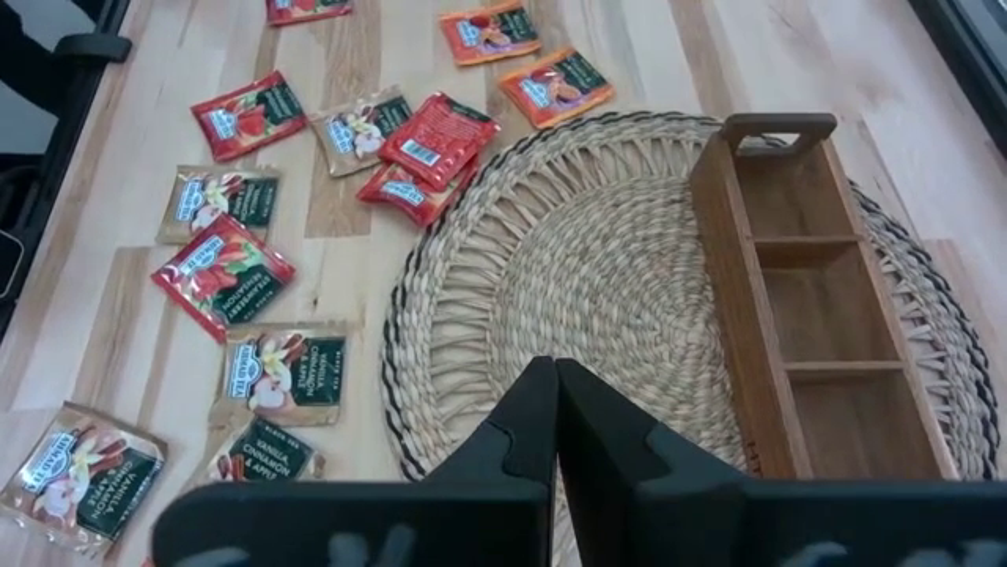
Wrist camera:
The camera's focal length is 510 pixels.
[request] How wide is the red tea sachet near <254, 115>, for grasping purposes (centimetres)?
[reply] Just about 7.3 centimetres.
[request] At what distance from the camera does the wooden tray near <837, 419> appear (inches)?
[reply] Its depth is about 11.7 inches.
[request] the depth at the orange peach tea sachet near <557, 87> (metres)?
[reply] Roughly 0.420 metres from the viewpoint.
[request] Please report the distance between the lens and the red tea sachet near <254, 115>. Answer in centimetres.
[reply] It's 39.9 centimetres away.
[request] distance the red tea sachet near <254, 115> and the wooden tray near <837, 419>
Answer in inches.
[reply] About 18.0 inches apart.
